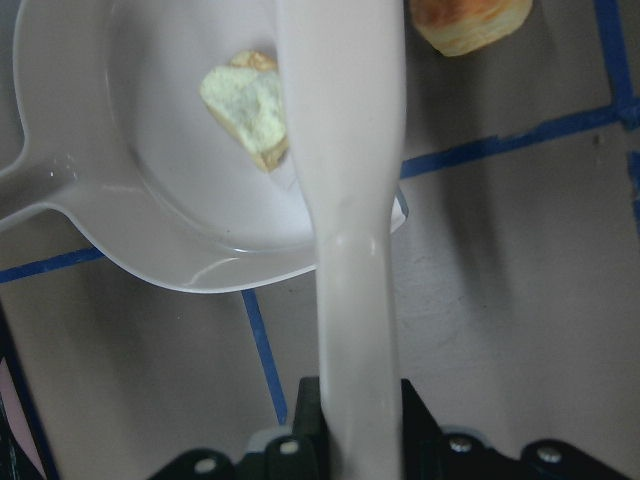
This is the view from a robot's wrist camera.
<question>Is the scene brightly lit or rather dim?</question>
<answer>The scene is rather dim, with soft shadows on the surface.</answer>
<question>Depth difference? point (510, 339) vs. the spot at (350, 201).</question>
<answer>The distance from the camera to point (510, 339) exceeds that to the spot at (350, 201) by 14.5 centimeters.</answer>
<question>How far back from the lens is point (183, 261)?</question>
<answer>Seen from the camera, point (183, 261) lies at a depth of 28.8 centimeters.</answer>
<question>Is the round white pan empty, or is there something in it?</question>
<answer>It is not empty, as a pale yellowish piece that looks like food is in it.</answer>
<question>depth of point (134, 153)</question>
<answer>The camera sees point (134, 153) at a depth of 31.1 centimeters.</answer>
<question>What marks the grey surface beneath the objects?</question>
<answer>The grey surface is marked with strips of blue tape.</answer>
<question>Work out how far point (24, 353) is from the camera's viewpoint.</question>
<answer>Looking through the camera, point (24, 353) is about 39.7 centimeters away.</answer>
